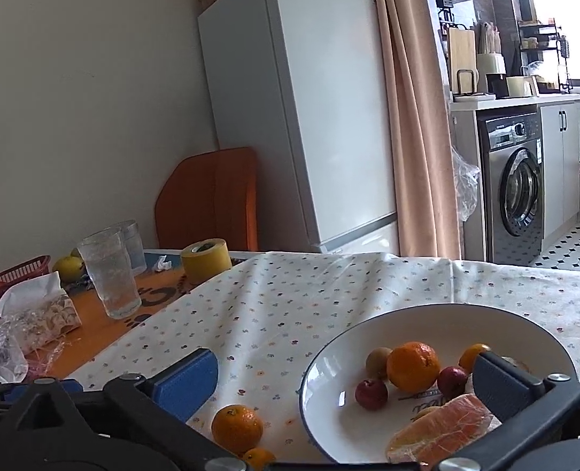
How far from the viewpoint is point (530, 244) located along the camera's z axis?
180.0 centimetres

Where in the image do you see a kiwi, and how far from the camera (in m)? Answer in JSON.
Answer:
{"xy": [378, 360], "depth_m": 0.310}

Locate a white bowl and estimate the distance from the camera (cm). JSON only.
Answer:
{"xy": [535, 332], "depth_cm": 27.4}

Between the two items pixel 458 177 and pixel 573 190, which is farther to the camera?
pixel 573 190

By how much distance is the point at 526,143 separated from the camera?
1.664 metres

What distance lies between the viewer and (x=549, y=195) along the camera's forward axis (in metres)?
1.878

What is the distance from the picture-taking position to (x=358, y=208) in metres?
1.200

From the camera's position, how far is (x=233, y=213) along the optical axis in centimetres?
120.5

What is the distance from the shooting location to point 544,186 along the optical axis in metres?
1.831

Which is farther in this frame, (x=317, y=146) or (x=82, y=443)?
(x=317, y=146)

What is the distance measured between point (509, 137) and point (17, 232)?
2.008 m

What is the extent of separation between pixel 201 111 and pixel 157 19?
0.407 meters

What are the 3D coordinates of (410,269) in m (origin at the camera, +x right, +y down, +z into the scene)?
(0.160, 0.045, 0.511)

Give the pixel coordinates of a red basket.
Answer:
(6, 287)

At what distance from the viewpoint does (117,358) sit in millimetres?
439

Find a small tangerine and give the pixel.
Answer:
[258,458]

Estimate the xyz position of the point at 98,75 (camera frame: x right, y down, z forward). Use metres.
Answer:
(-0.684, -0.559, 1.197)

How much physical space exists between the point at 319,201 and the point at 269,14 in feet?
1.817

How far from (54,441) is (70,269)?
0.852 m

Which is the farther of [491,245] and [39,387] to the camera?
[491,245]

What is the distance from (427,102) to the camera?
47.27 inches
